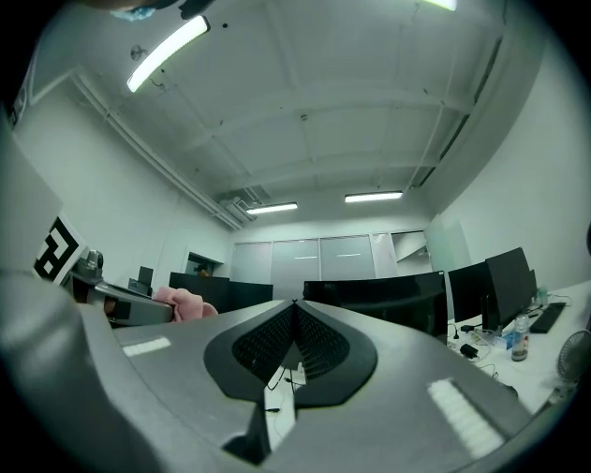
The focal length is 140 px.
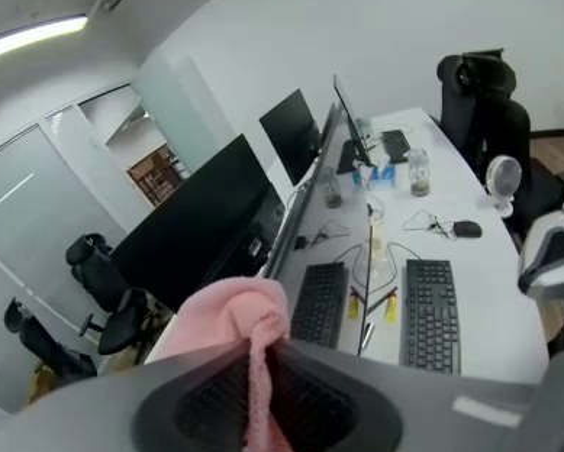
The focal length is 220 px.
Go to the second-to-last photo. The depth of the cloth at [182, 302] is 0.5 ft.
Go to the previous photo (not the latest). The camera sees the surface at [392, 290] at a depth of 1.5 ft.
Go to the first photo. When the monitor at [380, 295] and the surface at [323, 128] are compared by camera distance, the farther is the surface at [323, 128].
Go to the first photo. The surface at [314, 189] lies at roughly 11.6 ft from the camera.
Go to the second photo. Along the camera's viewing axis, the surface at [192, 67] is 7.4 ft out.
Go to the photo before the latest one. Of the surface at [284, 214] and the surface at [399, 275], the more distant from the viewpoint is the surface at [284, 214].
